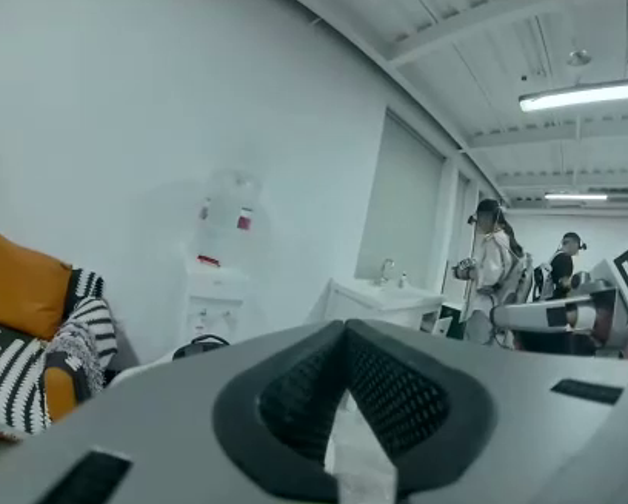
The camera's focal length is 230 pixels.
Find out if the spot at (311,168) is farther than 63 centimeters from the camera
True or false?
true
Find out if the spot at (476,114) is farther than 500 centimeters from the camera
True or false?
false
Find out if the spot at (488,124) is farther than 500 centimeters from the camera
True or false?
false
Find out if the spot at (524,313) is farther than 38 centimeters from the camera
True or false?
false
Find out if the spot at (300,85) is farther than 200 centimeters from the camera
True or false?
false
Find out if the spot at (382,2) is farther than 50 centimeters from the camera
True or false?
true
